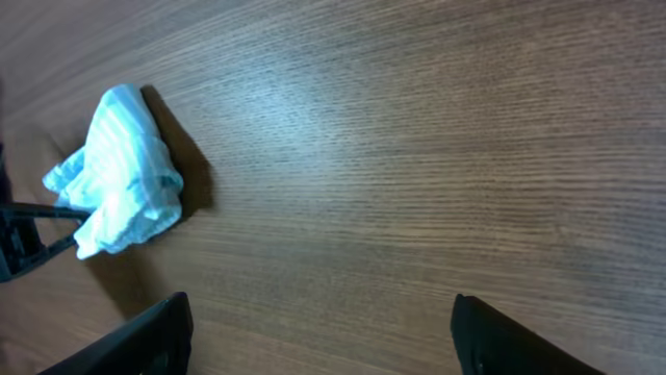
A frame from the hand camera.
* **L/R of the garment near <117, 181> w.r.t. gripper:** Left.
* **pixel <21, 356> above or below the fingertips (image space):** Below.
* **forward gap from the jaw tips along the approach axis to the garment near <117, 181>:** 6.4 inches.
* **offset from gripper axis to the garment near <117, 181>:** Left: 6.5 inches, then down: 1.3 inches.
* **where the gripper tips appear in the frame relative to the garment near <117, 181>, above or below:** Below.
